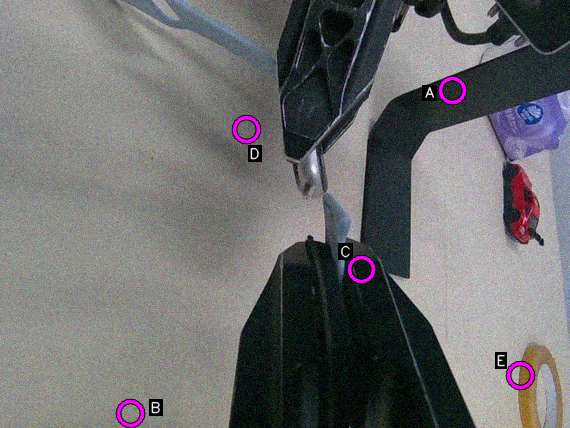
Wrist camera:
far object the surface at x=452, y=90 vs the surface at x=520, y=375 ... the surface at x=520, y=375
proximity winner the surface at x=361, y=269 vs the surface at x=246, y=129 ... the surface at x=361, y=269
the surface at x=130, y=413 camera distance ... 12 cm
